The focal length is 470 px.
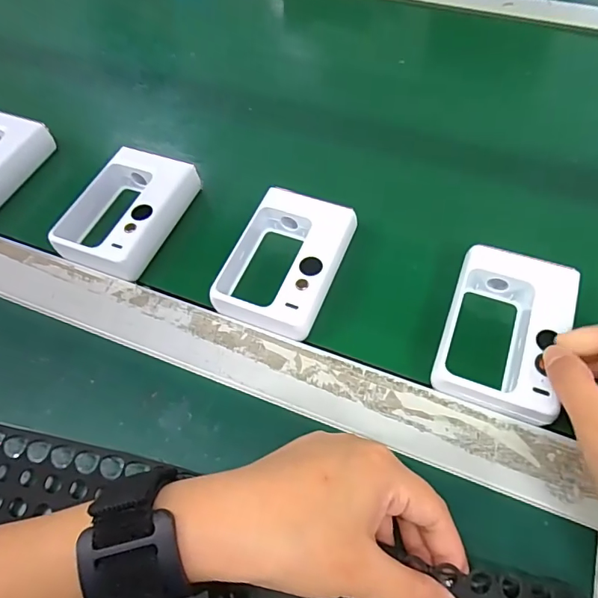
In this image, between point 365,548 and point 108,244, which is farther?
point 108,244

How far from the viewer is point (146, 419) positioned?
10.40 inches

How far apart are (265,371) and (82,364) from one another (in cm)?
11.1

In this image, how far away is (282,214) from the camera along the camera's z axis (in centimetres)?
31.9

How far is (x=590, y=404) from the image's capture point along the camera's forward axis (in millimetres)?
213

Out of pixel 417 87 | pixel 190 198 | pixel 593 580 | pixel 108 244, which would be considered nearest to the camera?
pixel 593 580

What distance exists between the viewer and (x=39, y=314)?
304mm

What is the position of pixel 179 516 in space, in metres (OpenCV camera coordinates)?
(-0.043, 0.078, 0.168)

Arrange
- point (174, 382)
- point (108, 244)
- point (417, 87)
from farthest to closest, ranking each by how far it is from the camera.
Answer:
1. point (417, 87)
2. point (108, 244)
3. point (174, 382)

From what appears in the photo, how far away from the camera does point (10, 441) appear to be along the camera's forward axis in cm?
25.0

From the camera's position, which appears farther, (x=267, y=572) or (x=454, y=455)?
(x=454, y=455)

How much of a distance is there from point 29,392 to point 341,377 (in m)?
0.183

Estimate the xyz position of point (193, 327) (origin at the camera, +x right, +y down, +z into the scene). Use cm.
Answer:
(-6.6, 1.8, 29.3)

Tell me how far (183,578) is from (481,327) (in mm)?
218

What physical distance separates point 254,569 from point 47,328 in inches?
8.22

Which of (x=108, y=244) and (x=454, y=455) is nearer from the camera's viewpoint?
(x=454, y=455)

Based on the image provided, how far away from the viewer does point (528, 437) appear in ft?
0.824

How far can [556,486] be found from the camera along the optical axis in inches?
9.37

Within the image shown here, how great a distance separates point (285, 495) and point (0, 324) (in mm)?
229

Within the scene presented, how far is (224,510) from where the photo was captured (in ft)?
0.558

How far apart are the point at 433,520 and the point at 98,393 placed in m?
0.193

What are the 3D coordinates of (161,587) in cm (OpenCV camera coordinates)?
(-4.7, 9.9, 16.1)

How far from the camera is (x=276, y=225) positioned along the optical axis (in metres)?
0.329
